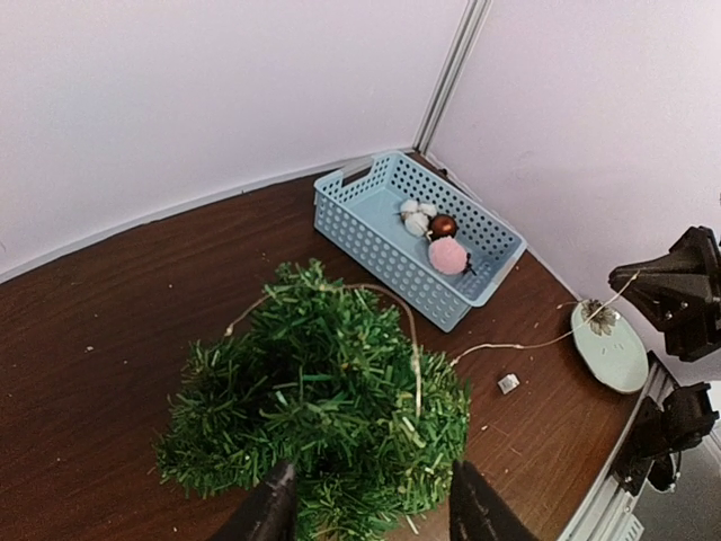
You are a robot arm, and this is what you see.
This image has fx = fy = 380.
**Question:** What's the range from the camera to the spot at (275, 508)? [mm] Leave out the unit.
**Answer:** 72

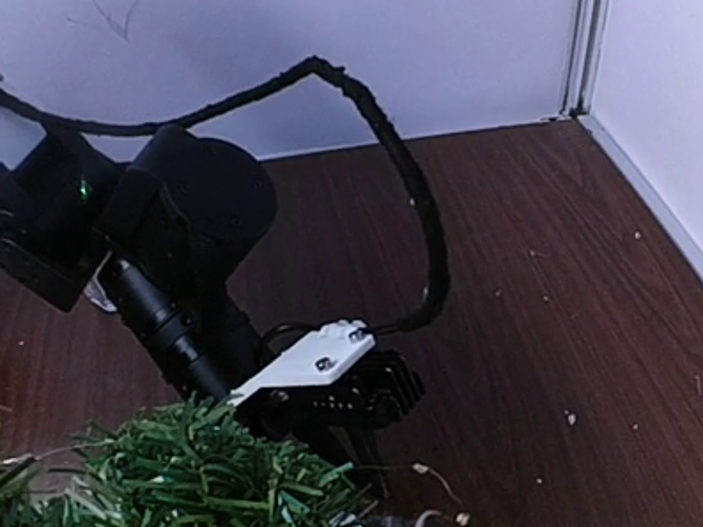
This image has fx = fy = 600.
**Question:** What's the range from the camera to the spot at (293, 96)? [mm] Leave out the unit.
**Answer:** 637

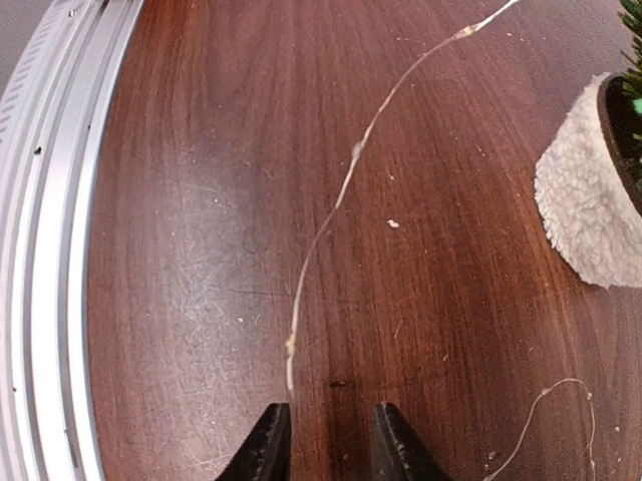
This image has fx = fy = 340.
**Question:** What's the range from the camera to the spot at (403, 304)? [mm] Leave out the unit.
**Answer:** 144

